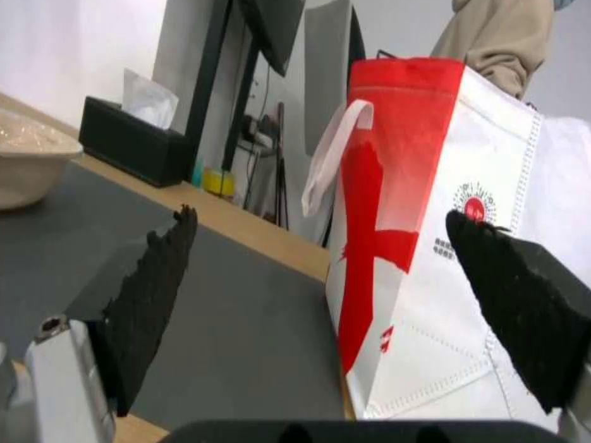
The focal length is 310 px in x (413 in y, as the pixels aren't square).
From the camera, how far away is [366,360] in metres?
0.321

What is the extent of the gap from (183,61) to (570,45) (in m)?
3.281

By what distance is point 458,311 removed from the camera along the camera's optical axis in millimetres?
307

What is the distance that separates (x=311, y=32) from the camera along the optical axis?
73.49 inches

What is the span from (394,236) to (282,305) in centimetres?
23.3

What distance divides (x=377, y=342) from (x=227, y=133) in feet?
4.293

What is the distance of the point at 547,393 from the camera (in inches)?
3.29

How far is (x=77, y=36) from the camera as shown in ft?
2.730

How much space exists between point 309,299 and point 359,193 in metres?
0.234

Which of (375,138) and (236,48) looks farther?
(236,48)

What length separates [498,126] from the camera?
286mm

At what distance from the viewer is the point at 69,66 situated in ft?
2.778

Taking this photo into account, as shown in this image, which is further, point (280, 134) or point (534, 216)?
point (280, 134)

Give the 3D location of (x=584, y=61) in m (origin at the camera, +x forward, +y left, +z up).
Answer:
(2.611, -2.519, 1.044)

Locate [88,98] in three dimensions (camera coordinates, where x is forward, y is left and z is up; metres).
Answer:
(0.695, 0.472, 0.211)

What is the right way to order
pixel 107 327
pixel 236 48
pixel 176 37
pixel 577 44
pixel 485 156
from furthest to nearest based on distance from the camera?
pixel 577 44 > pixel 236 48 > pixel 176 37 > pixel 485 156 > pixel 107 327

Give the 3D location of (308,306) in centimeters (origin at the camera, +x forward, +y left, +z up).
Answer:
(51.8, -2.1, -10.7)

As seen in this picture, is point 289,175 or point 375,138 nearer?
point 375,138

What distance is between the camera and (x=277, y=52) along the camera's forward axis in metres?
1.364

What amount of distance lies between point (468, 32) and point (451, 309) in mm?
891

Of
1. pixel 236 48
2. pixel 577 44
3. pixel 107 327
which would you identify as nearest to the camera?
pixel 107 327

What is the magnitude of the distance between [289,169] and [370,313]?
270.1 centimetres

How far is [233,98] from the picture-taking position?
140.9cm
